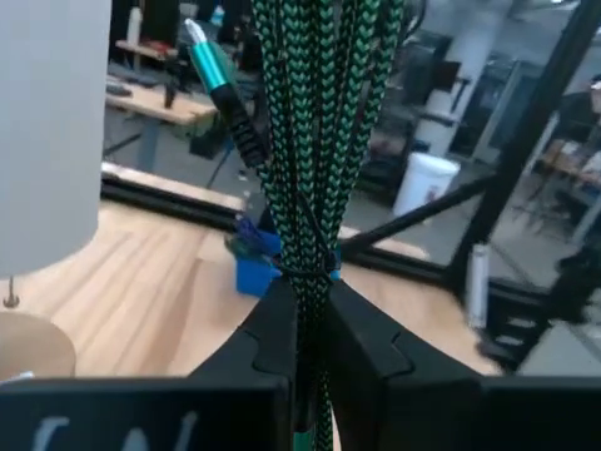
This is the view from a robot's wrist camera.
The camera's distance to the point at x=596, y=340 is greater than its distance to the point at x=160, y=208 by 2035 millimetres.
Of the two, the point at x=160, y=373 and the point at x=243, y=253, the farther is the point at x=243, y=253.
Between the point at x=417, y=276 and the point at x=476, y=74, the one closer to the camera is the point at x=417, y=276.
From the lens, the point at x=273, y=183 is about 89 millimetres away.
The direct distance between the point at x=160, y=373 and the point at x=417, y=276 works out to 537 millimetres.
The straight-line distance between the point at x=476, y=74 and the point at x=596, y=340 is 2498 millimetres.
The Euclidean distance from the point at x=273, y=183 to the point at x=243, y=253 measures 477 millimetres.
